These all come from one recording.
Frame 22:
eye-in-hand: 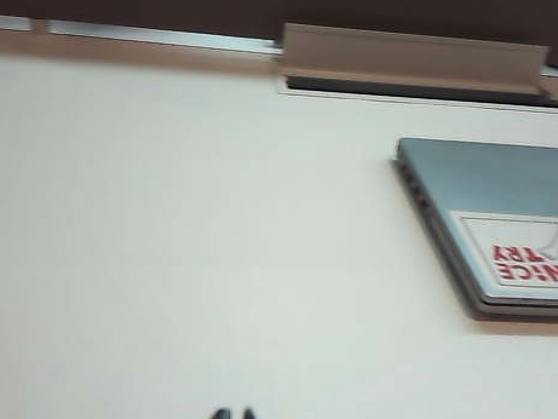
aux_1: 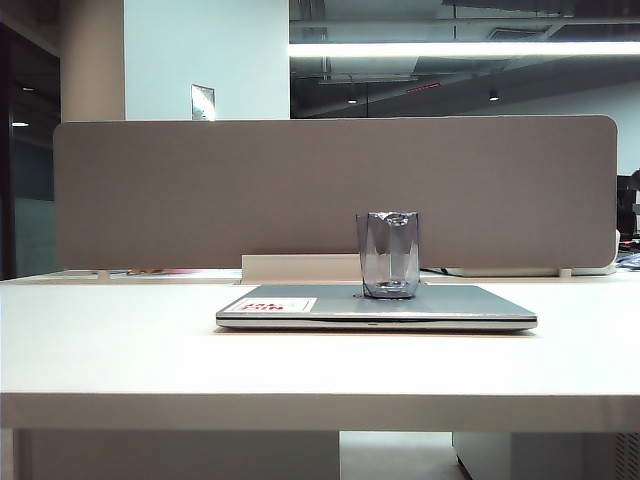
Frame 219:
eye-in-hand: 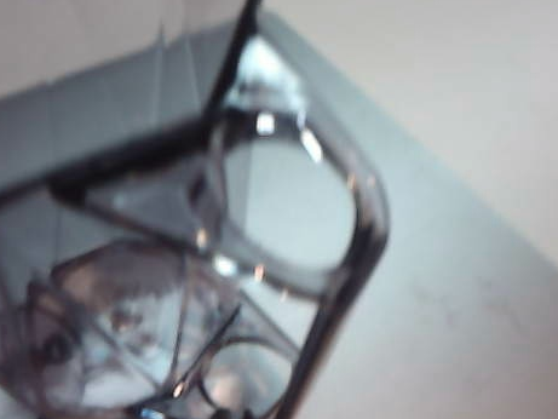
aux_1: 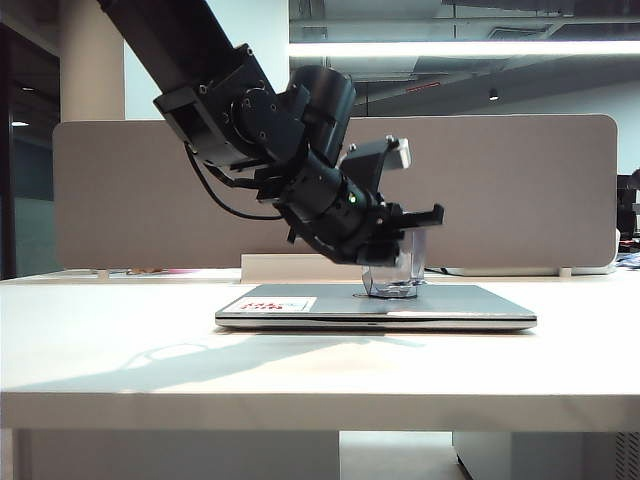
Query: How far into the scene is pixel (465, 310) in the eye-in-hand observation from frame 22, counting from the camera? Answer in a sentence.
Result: The camera is 34.9 cm from pixel (465, 310) in the eye-in-hand observation from frame 22.
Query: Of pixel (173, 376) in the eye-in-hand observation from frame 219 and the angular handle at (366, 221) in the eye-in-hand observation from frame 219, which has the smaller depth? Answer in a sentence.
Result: I'd say pixel (173, 376) in the eye-in-hand observation from frame 219.
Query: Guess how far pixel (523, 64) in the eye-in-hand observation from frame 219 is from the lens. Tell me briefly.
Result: Around 29.2 cm.
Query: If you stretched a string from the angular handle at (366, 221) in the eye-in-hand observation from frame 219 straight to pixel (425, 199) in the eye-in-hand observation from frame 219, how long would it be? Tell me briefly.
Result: Around 2.6 cm.
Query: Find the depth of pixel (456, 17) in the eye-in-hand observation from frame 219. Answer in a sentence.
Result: It's roughly 31.5 cm from the lens.
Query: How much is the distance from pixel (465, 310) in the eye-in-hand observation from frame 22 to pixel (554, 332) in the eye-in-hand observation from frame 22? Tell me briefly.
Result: Roughly 5.5 cm in a straight line.
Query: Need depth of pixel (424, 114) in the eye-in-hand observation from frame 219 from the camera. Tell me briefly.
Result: Somewhere near 26.4 cm.
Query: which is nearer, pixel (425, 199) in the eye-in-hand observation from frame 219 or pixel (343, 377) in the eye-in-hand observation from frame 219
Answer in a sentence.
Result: It's pixel (343, 377) in the eye-in-hand observation from frame 219.
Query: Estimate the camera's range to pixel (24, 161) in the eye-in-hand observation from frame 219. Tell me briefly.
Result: Approximately 20.3 cm.
